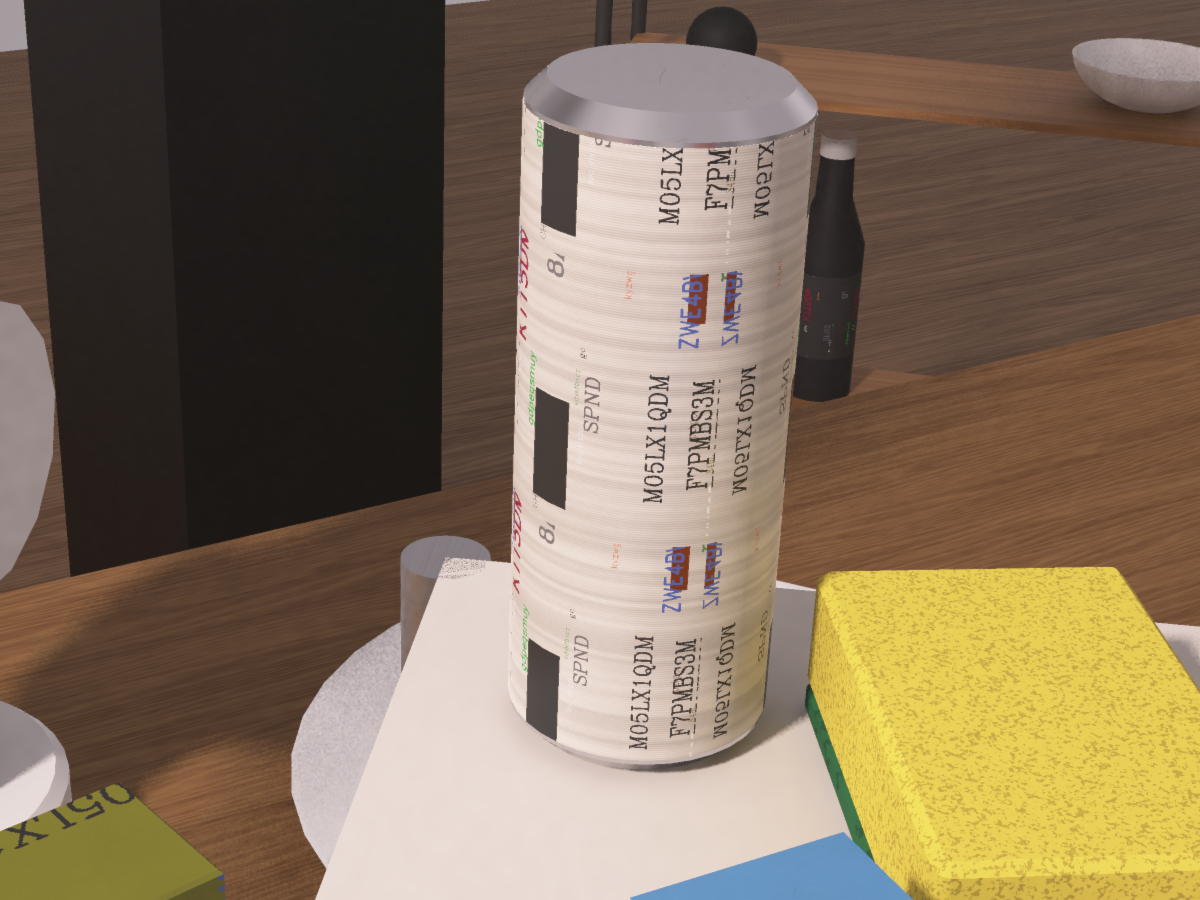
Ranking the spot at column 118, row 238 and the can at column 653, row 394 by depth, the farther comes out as the spot at column 118, row 238.
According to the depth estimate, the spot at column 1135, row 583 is 35 inches from the camera.
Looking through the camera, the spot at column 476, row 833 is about 15 inches away.
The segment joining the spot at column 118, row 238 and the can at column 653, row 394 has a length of 73 inches.
